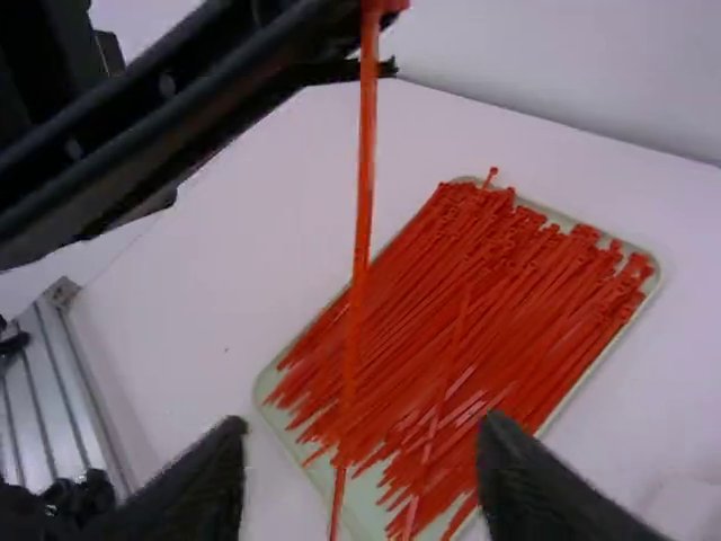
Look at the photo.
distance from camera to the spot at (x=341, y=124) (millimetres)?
Approximately 724 millimetres
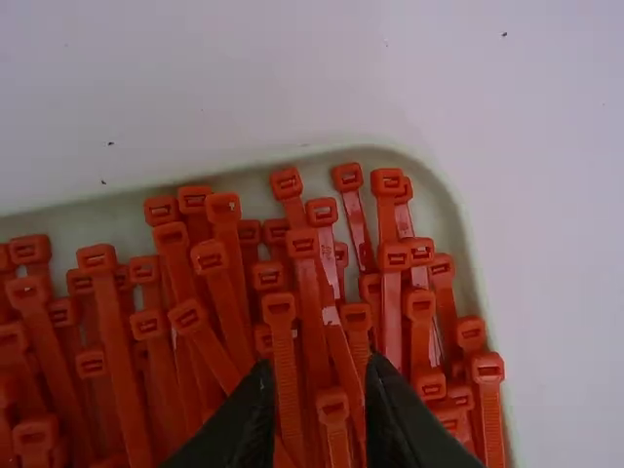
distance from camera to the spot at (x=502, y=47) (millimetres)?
Approximately 144 millimetres
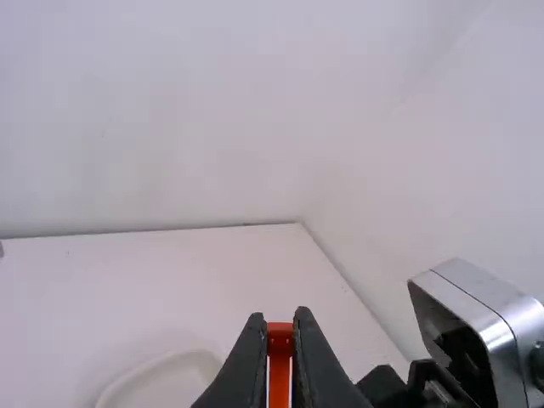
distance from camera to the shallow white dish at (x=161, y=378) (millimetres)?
Approximately 455 millimetres
